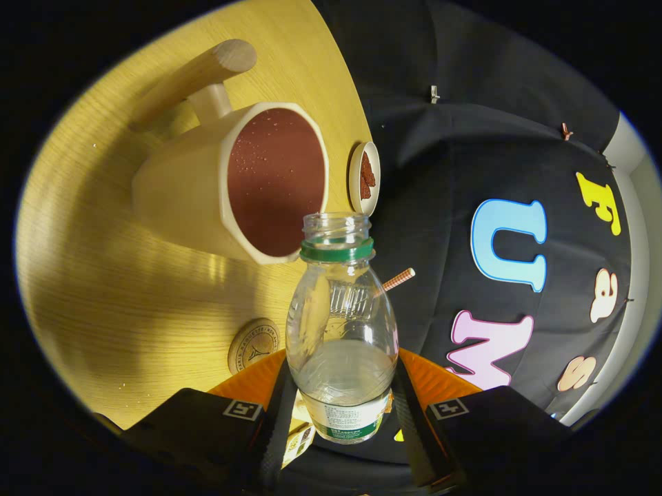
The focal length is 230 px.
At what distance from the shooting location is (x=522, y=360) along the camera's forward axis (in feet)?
1.395

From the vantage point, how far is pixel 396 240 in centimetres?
65.2

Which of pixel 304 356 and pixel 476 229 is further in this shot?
pixel 476 229

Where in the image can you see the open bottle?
(342,331)

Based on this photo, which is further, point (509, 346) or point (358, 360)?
point (509, 346)

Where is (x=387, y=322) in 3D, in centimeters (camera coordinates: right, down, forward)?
(2.6, 4.0, 9.8)

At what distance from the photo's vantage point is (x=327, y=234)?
90mm

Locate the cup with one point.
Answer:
[243, 185]

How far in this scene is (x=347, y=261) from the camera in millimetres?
91

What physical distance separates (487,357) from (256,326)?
2.122 feet

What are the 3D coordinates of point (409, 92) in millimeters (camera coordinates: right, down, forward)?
(307, -746, 674)

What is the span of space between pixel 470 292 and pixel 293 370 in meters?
0.606

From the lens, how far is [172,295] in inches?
6.34

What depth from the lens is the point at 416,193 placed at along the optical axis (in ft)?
2.211

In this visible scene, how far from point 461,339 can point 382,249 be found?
0.393m

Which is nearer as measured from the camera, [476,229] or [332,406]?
[332,406]

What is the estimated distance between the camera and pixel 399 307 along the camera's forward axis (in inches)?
23.52

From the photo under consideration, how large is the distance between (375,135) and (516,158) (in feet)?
1.903

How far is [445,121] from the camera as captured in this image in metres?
0.684

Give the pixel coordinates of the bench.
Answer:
(127,302)
